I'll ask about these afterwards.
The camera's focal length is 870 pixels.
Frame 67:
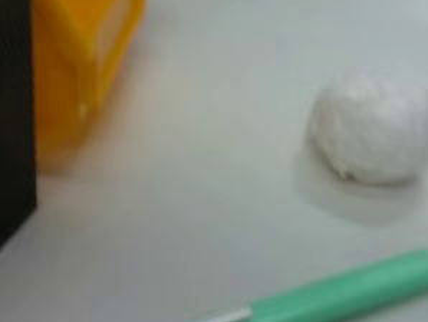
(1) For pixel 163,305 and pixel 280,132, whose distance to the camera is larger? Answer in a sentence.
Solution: Pixel 280,132 is further away.
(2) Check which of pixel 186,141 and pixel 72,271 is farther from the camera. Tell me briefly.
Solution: Pixel 186,141, I'd say.
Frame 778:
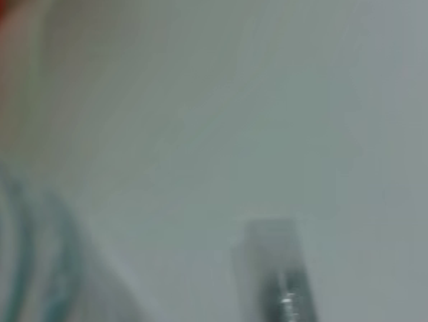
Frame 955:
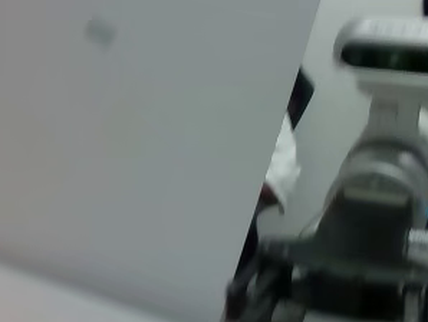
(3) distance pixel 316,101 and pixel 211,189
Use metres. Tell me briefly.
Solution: About 1.799 m, straight-line.
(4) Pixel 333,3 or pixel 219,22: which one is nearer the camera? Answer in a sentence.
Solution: That would be pixel 219,22.
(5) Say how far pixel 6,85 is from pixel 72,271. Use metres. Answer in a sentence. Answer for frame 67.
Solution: It comes to 0.074 m.
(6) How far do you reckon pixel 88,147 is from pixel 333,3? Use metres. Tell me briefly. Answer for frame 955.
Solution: ~1.960 m
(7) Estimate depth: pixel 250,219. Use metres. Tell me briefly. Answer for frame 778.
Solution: Close to 0.271 m.
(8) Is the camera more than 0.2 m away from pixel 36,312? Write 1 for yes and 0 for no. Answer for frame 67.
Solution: 1
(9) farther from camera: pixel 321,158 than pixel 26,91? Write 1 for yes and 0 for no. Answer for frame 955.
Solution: 1
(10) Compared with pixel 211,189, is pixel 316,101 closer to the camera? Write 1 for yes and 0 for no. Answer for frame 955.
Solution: 0
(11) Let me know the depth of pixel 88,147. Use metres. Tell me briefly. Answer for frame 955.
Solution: Depth: 0.898 m.
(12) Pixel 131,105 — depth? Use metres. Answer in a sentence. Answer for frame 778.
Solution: That's 0.284 m.
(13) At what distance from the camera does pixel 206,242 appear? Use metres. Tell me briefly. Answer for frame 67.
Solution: Looks like 0.345 m.
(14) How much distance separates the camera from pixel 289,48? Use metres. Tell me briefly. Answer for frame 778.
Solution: Approximately 0.290 m.
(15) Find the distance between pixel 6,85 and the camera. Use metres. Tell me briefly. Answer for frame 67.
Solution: Around 0.299 m.
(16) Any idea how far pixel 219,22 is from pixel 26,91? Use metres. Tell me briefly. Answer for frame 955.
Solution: Around 0.211 m, point to point.
